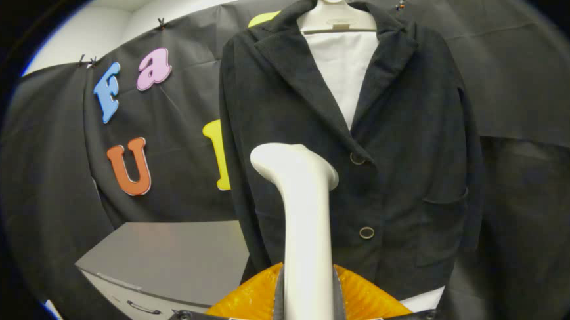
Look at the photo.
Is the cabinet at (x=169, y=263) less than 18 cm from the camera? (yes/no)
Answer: no
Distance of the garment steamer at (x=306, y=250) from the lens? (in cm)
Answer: about 11.4 cm
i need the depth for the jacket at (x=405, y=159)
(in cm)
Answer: about 26.6 cm
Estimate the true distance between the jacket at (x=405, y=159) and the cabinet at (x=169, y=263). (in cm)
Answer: about 49.9 cm
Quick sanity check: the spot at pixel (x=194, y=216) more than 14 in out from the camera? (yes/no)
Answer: yes
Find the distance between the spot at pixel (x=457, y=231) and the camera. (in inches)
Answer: about 9.8 in
